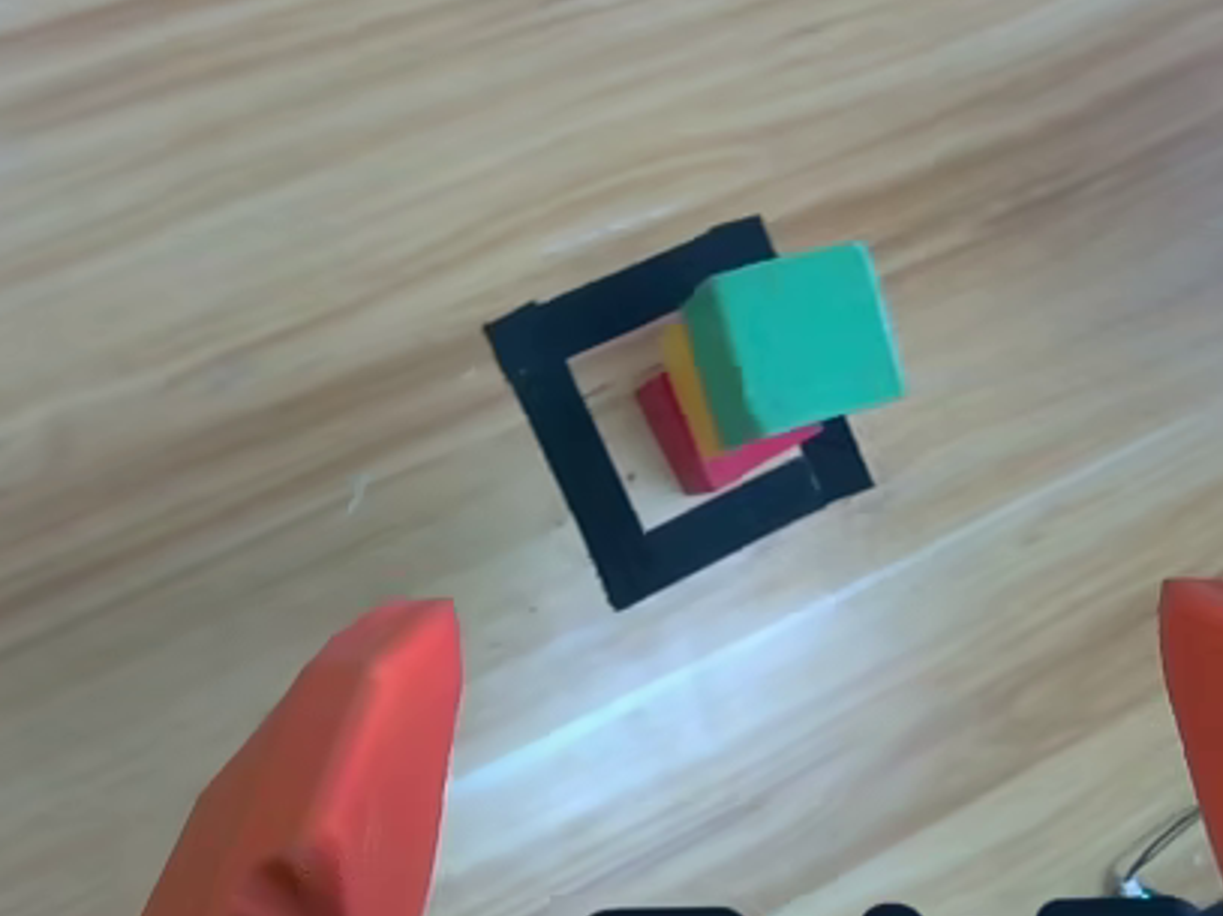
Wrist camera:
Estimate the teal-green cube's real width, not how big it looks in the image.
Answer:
Something like 5.1 cm.
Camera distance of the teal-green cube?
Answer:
It's about 30.3 cm away.
